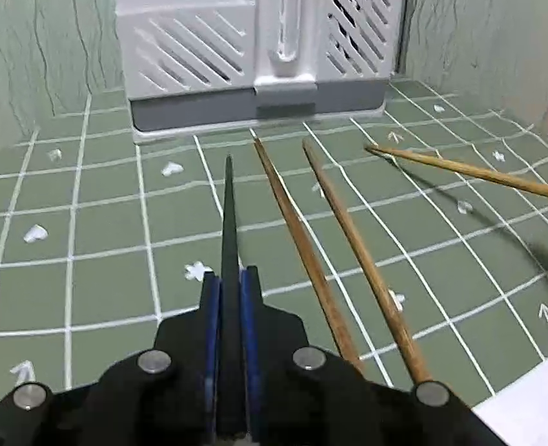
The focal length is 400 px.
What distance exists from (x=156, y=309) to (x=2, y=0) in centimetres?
68.8

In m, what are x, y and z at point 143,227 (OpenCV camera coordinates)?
(-0.081, 0.004, 0.237)

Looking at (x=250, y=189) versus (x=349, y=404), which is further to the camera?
(x=250, y=189)

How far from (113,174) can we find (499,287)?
0.278m

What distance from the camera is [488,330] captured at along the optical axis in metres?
0.194

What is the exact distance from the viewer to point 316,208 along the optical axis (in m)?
0.261

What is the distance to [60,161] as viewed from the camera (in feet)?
0.935

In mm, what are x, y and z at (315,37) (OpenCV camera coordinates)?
(37, -150, 298)

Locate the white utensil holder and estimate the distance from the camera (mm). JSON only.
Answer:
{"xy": [259, 33], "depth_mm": 285}

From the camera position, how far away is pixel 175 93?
0.951 feet

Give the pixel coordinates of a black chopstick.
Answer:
(228, 214)

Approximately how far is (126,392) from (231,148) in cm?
25.5

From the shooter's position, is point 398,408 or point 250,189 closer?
point 398,408

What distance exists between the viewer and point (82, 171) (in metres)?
0.278

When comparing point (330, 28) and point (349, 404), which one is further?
point (330, 28)

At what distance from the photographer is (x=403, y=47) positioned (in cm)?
65.1

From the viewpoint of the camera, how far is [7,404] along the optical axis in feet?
0.193

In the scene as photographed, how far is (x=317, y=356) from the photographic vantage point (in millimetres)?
84

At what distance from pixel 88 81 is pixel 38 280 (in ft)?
1.910
